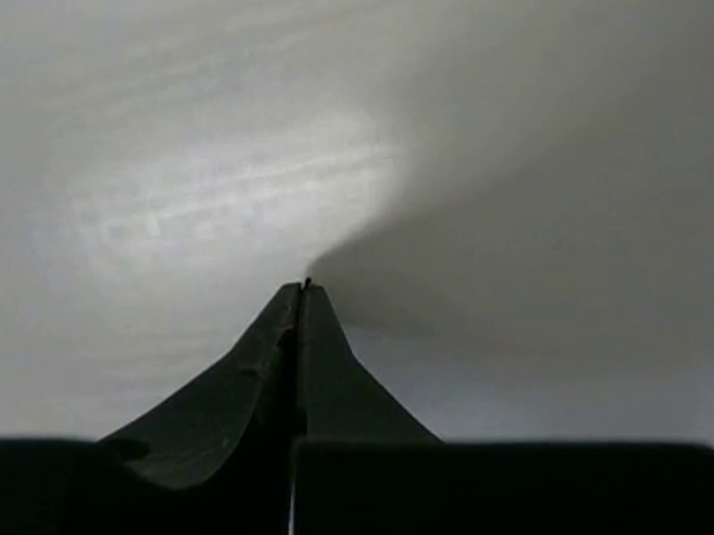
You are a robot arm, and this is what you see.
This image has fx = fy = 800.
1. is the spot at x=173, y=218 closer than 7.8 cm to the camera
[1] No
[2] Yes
[1]
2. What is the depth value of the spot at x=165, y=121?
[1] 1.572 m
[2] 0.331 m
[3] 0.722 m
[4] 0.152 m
[4]
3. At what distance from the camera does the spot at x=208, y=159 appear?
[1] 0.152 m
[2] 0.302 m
[1]
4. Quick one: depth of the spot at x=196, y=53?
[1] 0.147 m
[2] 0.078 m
[1]
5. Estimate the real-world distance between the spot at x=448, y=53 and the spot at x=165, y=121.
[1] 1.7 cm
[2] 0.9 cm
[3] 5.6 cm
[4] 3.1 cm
[3]
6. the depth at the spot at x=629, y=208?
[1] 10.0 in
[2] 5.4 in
[2]
